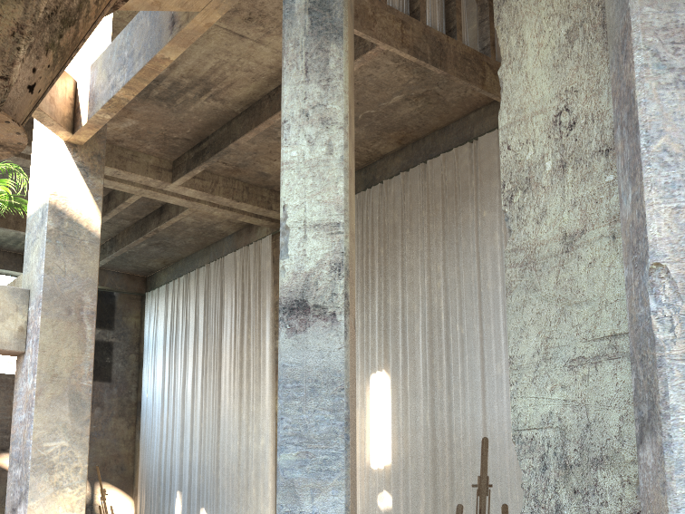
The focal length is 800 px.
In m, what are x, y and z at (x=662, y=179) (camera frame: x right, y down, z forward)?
(0.90, -0.21, 2.27)

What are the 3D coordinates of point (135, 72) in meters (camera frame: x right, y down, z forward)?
(-1.97, -1.74, 7.87)

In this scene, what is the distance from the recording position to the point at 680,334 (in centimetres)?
214

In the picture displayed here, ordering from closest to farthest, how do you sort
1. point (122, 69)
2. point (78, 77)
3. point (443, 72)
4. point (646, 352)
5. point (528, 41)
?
point (646, 352)
point (528, 41)
point (122, 69)
point (78, 77)
point (443, 72)

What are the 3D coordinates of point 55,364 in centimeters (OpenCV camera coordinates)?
(-306, 115, 848)

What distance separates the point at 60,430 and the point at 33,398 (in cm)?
43

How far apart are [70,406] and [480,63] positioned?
949cm

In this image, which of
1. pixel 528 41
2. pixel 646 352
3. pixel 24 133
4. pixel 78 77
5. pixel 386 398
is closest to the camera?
pixel 646 352

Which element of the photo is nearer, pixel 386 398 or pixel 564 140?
pixel 564 140

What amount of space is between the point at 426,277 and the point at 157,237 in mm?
10413

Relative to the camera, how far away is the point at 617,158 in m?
2.61

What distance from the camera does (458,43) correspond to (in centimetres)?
1423

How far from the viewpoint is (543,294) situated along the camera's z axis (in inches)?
136

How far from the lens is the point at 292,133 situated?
3907mm

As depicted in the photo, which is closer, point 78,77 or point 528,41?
point 528,41

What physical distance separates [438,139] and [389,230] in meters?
2.17

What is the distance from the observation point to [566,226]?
3423 millimetres

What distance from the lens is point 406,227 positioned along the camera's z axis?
17030 millimetres

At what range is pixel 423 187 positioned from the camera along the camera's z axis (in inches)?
663

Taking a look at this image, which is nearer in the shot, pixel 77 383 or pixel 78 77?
pixel 77 383

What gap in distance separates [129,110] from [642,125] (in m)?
15.1

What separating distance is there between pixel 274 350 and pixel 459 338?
6.65m

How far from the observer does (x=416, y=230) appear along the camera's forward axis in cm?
1680
